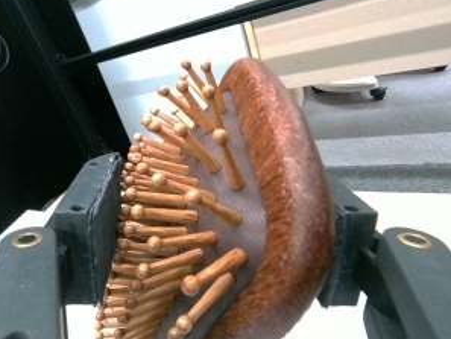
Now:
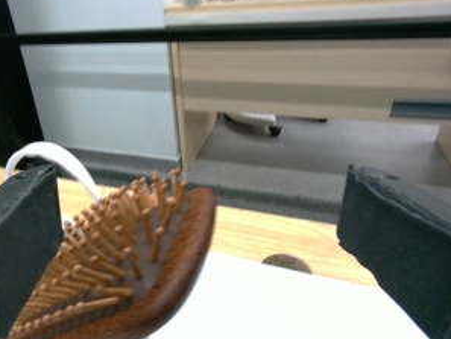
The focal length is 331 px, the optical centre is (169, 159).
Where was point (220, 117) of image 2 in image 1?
[308, 91]
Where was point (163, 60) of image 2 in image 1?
[239, 43]
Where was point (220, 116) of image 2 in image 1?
[308, 90]
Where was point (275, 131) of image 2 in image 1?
[379, 93]
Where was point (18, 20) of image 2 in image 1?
[92, 40]
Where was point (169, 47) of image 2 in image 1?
[243, 28]
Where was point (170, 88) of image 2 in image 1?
hidden
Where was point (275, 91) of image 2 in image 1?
[377, 47]
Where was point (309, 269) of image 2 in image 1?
out of view
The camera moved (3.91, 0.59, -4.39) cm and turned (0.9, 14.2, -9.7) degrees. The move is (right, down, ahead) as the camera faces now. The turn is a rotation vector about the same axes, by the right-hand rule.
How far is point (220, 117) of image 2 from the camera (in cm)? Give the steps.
Match in image 1: (308, 91)
Lens distortion: small
Without the rotation = (308, 91) rotated by (-0.9, -14.2, 9.7) degrees = (227, 117)
Shift in x = 227 - 220 = 7 px, too small to triangulate
Estimated depth ~ 204.7 cm
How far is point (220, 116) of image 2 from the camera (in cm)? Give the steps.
Match in image 1: (308, 90)
Lens distortion: small
Without the rotation = (308, 90) rotated by (-0.9, -14.2, 9.7) degrees = (227, 116)
Shift in x = 227 - 220 = 7 px, too small to triangulate
Estimated depth ~ 205.0 cm
